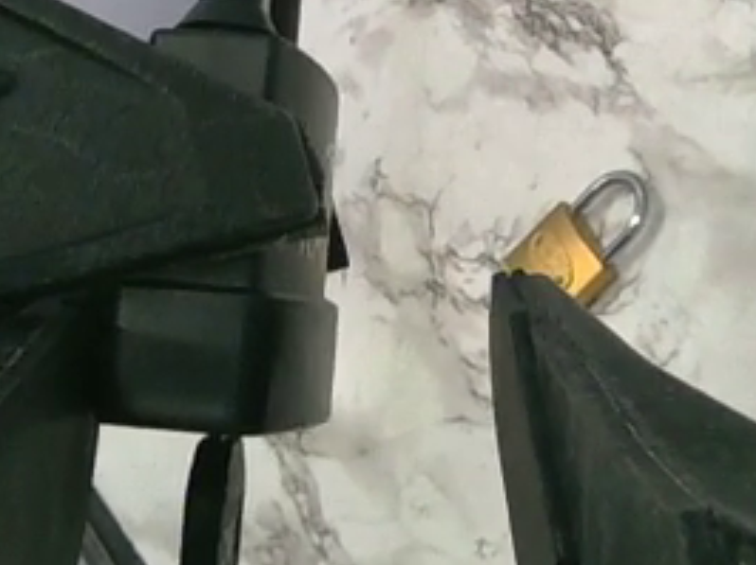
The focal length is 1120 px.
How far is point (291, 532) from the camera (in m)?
0.453
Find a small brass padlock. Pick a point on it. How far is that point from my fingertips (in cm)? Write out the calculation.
Where the fingertips would meet: at (314, 305), depth ≈ 14.9 cm
Small brass padlock: at (561, 248), depth ≈ 37.9 cm
Forward = object depth - fingertip depth = 37.9 - 14.9 = 23.0 cm
Right of the fingertips ≈ 7.5 cm
Down from the fingertips ≈ 1.1 cm
Distance = √(forward² + right² + down²) = √(23.0² + 7.5² + 1.1²) = 24.2 cm
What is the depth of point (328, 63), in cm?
58.1
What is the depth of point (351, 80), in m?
0.557
